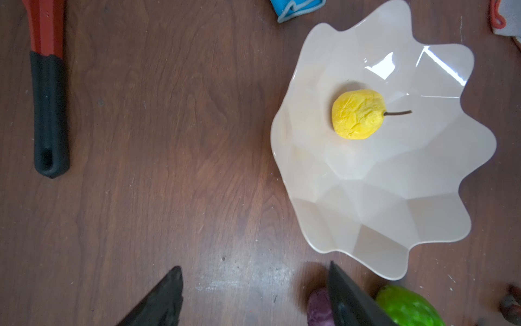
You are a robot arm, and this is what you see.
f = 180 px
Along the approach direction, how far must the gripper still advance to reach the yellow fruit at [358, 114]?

14.5 centimetres.

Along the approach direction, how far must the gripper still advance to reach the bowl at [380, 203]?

12.2 centimetres.

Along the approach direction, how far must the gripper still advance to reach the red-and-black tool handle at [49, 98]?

12.6 centimetres.

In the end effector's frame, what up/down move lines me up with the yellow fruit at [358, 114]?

Up: 4.5 centimetres.

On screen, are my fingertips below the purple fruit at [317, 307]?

Nope.

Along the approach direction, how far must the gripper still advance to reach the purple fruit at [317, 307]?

5.8 centimetres.

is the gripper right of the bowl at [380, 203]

Nope.

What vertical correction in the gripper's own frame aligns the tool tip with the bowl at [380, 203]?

Down: 5.2 centimetres.

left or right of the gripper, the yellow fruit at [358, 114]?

Right.

